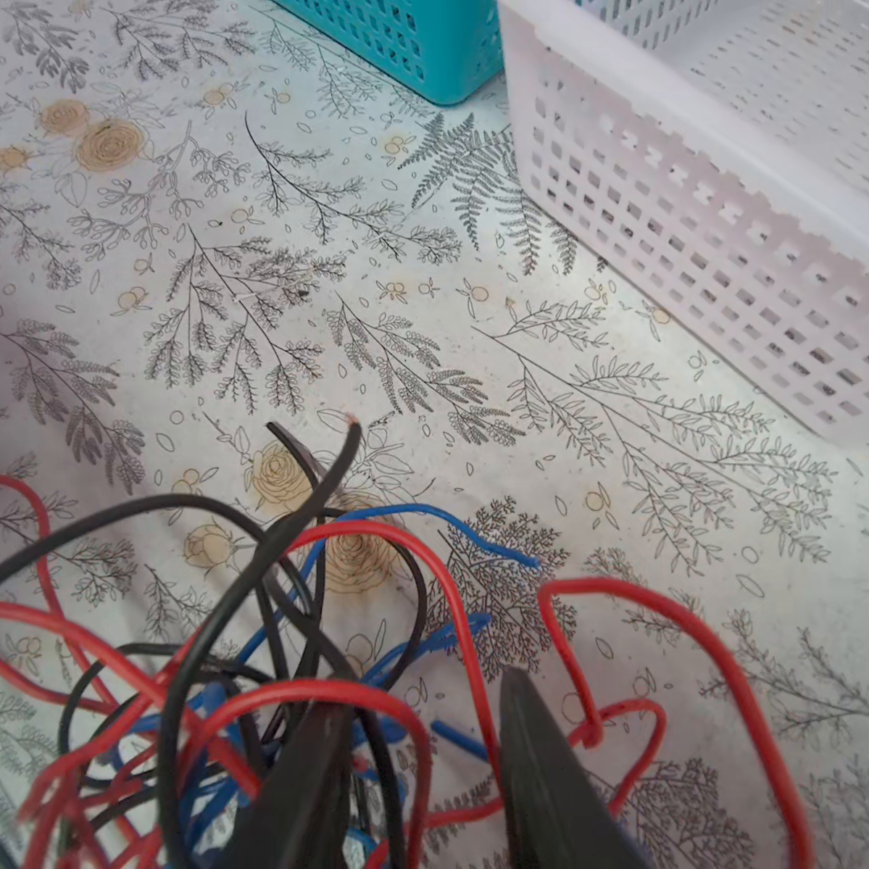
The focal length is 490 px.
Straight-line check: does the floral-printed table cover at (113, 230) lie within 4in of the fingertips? no
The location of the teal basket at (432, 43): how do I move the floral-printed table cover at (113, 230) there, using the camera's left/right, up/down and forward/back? 6.6in to the right, 3.4in up, 0.2in back
